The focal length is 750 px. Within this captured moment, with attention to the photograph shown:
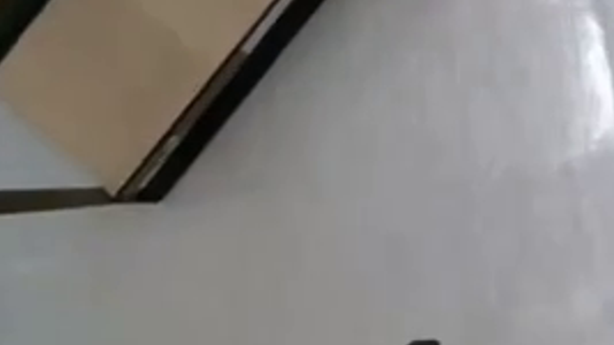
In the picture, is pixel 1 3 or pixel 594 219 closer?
pixel 1 3

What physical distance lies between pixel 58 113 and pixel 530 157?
0.721ft

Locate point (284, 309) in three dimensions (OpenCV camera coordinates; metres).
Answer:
(-0.011, 0.071, 0.389)

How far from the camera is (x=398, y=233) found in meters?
0.376

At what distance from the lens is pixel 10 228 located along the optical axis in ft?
1.370

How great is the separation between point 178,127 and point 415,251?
0.127m

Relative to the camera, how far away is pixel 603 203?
1.162ft

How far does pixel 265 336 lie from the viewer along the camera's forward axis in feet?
1.284

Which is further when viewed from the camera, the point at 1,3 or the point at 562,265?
the point at 562,265

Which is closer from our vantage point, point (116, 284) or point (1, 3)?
point (1, 3)

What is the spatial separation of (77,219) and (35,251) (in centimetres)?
2.8

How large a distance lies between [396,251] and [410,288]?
0.020 metres

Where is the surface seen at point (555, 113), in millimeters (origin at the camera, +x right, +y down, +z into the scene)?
(124, -30, 359)

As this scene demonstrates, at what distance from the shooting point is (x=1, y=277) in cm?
41.9

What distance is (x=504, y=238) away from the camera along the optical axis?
1.197ft

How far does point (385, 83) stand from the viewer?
37.7 centimetres

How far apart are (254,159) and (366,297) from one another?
0.296ft

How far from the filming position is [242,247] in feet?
1.289

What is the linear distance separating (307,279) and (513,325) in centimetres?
10.9

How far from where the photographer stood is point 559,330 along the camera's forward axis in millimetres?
359

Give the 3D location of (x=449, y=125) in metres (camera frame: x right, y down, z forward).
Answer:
(0.072, -0.024, 0.370)
